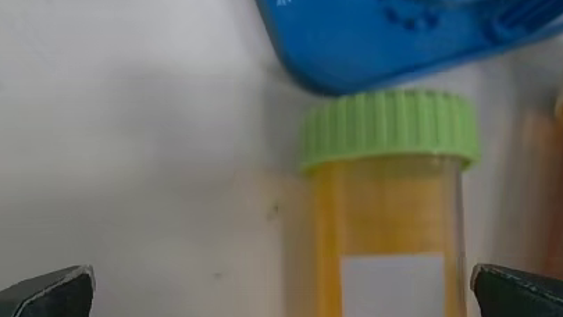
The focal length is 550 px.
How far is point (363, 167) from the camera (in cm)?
11.4
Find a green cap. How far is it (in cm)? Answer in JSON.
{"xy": [395, 123], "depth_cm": 11.1}
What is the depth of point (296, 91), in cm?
13.9
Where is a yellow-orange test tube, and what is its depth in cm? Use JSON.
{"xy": [387, 155], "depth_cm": 11.2}
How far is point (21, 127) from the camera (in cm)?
12.6
